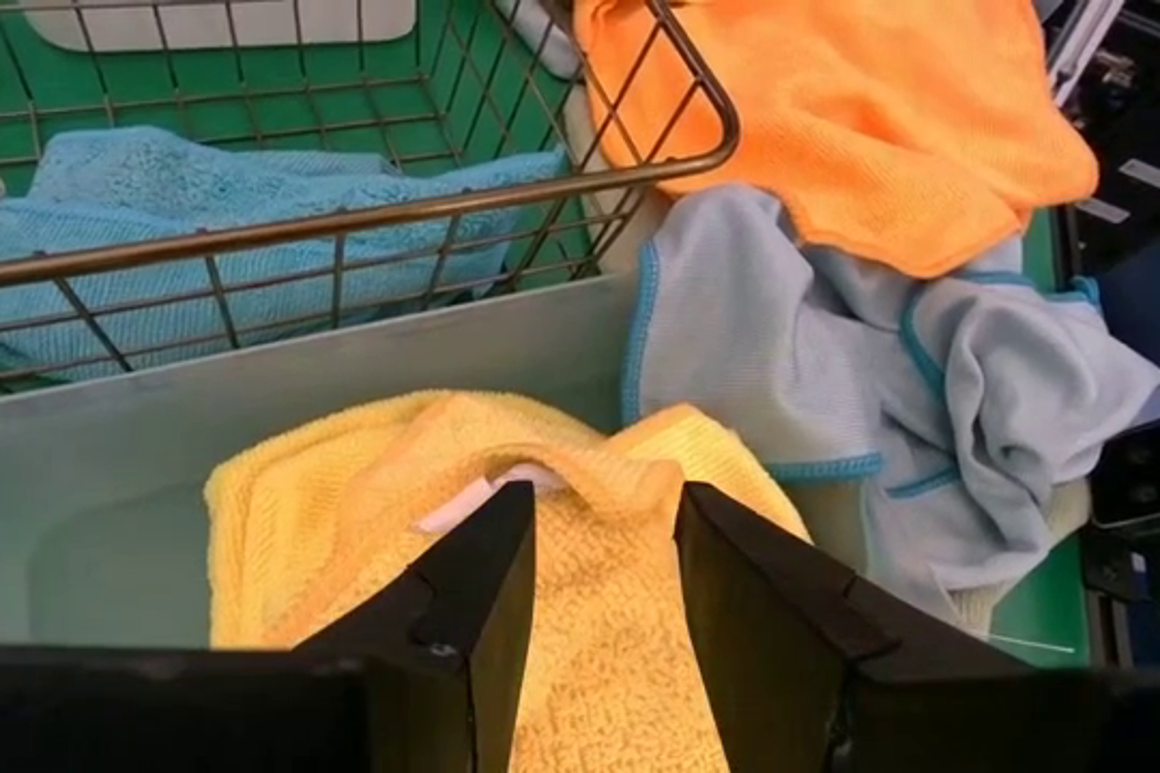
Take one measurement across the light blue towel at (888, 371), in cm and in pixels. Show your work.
True size ≈ 16.9 cm
Endpoints: (664, 226), (1057, 481)
Size in pixels = sqrt((1057 - 664)^2 + (481 - 226)^2) = 468 px
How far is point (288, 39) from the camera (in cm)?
33.5
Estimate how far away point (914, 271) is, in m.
0.29
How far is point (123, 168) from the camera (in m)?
0.23
